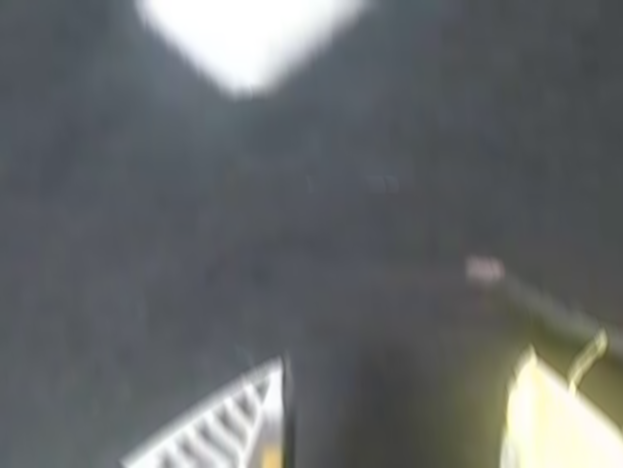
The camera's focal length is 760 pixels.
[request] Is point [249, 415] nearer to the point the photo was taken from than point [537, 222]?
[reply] yep
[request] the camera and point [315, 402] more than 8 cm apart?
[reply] yep
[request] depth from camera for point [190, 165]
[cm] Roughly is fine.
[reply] 16
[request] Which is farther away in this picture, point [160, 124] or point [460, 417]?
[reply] point [160, 124]
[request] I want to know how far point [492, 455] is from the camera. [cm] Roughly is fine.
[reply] 14
